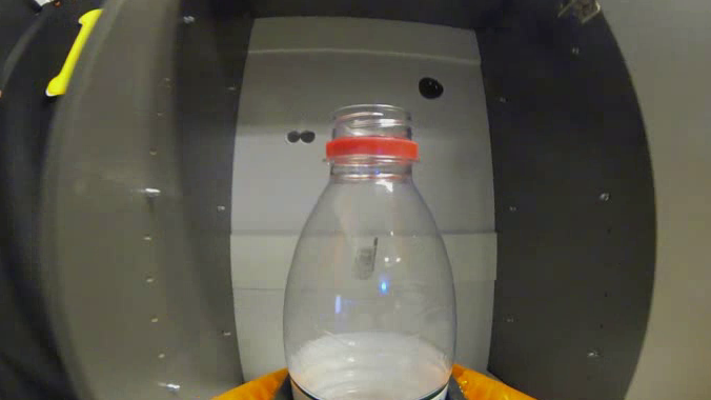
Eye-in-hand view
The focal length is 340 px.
Operator: Of the bottle and the point at (618, 379), is the latter farther from the camera?
Robot: Yes.
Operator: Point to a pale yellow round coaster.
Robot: Can't see any pale yellow round coaster.
